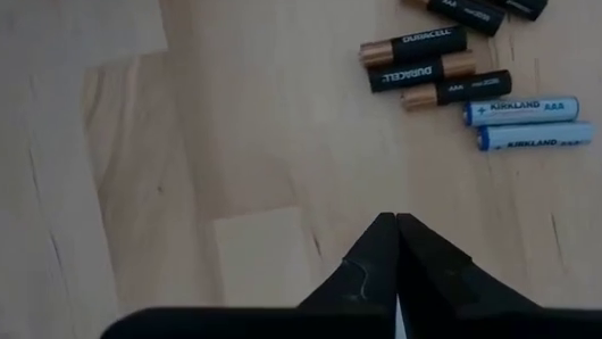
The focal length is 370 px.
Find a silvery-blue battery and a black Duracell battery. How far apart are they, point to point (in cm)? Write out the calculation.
Silvery-blue battery: pixel (548, 109), depth: about 14.4 cm
Black Duracell battery: pixel (479, 15), depth: about 14.5 cm
Offset across the image: about 4.5 cm
Depth offset = 14.5 - 14.4 = 0.1 cm
Total distance = sqrt(offset across the image^2 + depth offset^2) = sqrt(4.5^2 + 0.1^2) = 4.5 cm
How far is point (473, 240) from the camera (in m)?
0.157
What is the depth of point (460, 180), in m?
0.156
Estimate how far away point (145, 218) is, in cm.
16.8
